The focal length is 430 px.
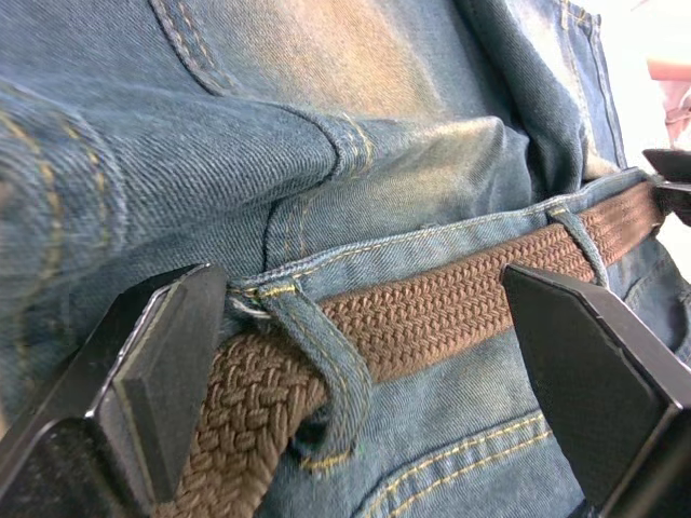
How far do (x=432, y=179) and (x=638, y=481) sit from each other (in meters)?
0.115

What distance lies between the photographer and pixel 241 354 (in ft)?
0.310

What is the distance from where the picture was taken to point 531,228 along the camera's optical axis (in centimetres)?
16.1

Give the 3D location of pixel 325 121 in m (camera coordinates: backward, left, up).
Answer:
(-0.113, 0.005, 0.036)

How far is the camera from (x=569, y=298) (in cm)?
7.7

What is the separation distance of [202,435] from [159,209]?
0.044 m

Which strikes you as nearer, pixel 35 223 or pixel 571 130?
pixel 35 223

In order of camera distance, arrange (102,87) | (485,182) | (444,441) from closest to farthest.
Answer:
(102,87) < (444,441) < (485,182)

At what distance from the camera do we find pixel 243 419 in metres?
0.085

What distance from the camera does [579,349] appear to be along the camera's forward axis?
74mm

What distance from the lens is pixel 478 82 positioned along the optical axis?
213 mm

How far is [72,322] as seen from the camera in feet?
0.264

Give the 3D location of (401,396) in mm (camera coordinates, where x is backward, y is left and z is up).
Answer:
(-120, -16, -39)

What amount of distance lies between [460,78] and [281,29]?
0.324 feet

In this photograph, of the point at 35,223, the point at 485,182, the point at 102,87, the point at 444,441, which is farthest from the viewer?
the point at 485,182

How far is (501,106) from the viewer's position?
22.1 centimetres

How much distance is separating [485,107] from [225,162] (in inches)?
6.65

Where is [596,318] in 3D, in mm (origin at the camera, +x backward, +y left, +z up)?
(-70, -42, -10)

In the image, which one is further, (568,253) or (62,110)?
(568,253)

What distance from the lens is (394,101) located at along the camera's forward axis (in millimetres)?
169

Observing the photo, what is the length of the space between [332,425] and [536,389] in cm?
4.5

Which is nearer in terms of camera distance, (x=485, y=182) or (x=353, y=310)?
(x=353, y=310)

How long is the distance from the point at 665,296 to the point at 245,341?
26.6 cm
